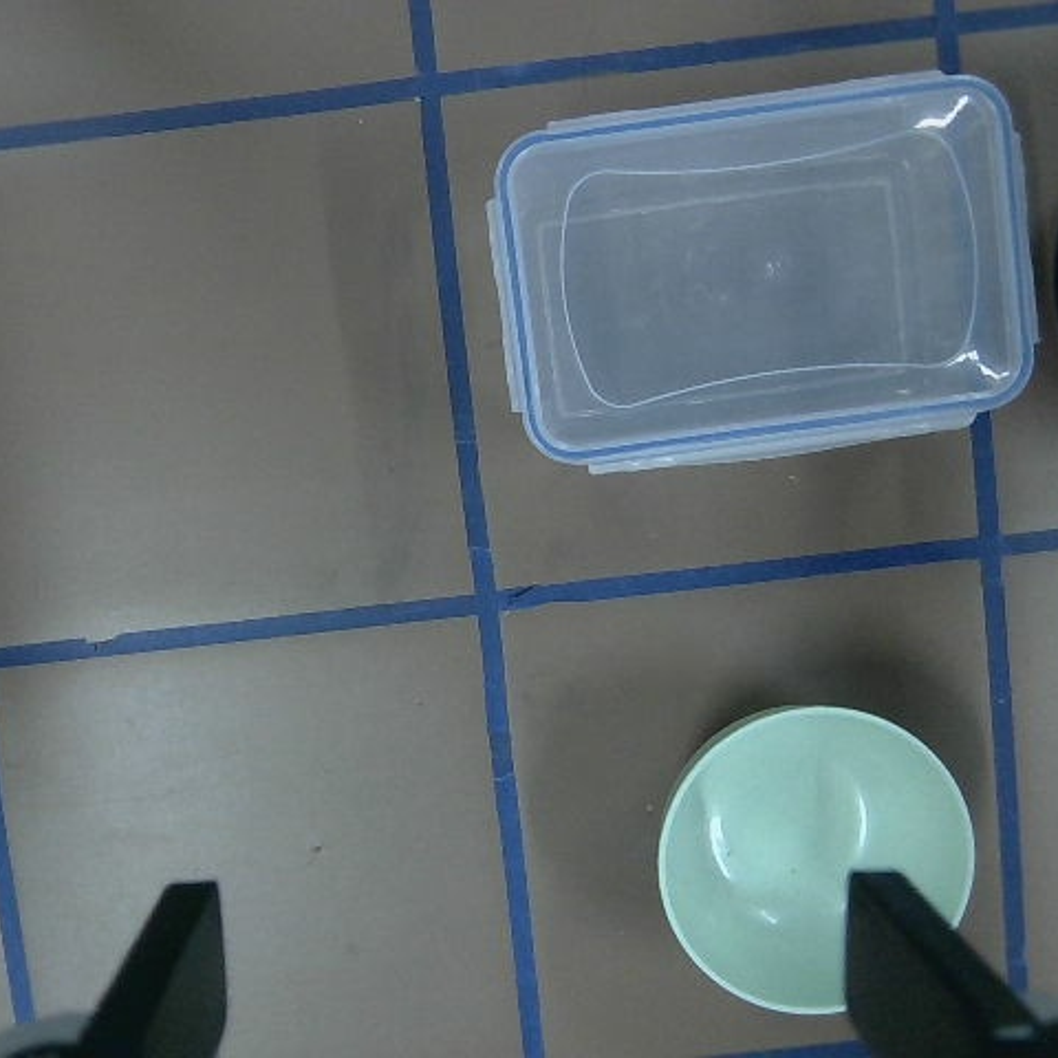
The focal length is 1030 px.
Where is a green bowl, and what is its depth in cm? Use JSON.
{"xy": [807, 794], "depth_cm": 48.4}
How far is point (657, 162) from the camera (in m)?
0.393
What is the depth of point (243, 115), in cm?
46.9
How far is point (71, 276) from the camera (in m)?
0.475
